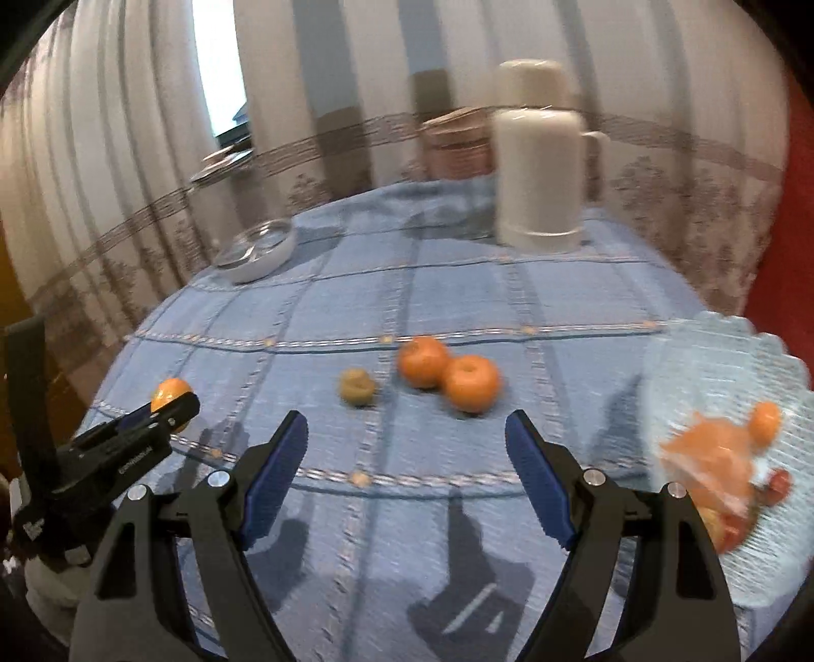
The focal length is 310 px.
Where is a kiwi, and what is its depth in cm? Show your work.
Pixel: (357, 387)
Edge pixels: (338, 387), (378, 387)
Apparent size = 378 − 338 = 40 px
True size ≈ 3.1 cm
Distance from the camera = focal length × true size / apparent size = 310 × 3.1 / 40 = 24.0 cm
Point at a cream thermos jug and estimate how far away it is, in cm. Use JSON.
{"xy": [539, 174], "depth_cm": 30.4}
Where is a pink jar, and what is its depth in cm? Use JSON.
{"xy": [456, 144], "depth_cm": 32.4}
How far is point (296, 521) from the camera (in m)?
0.165
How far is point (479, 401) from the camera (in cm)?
19.6
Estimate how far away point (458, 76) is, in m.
0.385
